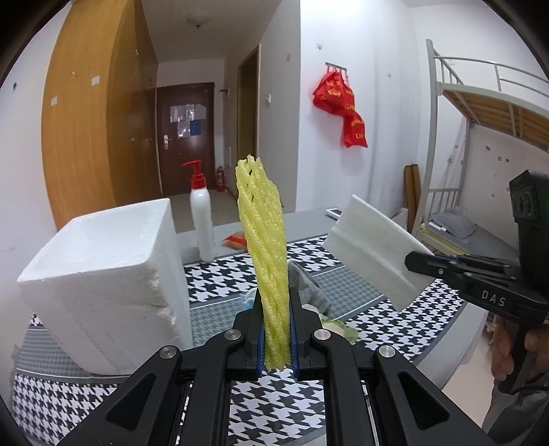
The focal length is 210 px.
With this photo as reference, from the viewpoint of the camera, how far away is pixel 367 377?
6.1 cm

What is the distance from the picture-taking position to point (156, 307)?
0.154 meters

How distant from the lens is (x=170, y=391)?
0.048 meters

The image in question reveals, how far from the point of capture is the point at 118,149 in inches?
43.86

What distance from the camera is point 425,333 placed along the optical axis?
24.1cm

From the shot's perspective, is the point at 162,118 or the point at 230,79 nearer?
the point at 230,79

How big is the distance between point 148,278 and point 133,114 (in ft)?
7.154

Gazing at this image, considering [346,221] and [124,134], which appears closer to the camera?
[346,221]

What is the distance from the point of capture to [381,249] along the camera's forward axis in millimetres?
188

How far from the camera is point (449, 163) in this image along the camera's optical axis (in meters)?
1.543

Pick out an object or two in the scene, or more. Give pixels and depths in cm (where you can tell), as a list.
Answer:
- white foam box [103, 268]: 12.0 cm
- grey cloth [309, 285]: 27.9 cm
- houndstooth tablecloth [275, 405]: 17.4 cm
- yellow foam net [266, 261]

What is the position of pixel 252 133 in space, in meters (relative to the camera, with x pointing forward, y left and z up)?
(2.552, 0.321, 1.394)

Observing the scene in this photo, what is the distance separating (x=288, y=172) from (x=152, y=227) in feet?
4.793

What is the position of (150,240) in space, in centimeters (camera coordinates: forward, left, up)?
(15.9, 10.9, -0.2)

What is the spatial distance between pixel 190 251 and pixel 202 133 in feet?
11.675

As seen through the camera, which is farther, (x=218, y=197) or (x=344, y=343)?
(x=218, y=197)

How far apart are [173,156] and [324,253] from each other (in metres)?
3.660

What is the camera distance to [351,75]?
3.988 ft
